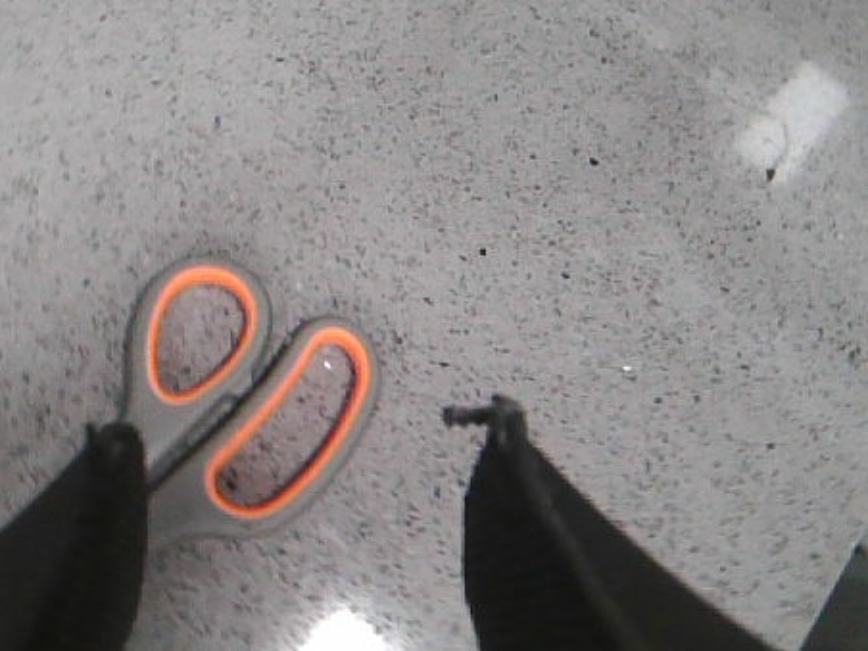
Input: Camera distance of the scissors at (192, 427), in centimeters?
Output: 27.2 centimeters
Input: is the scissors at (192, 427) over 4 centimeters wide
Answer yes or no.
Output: yes
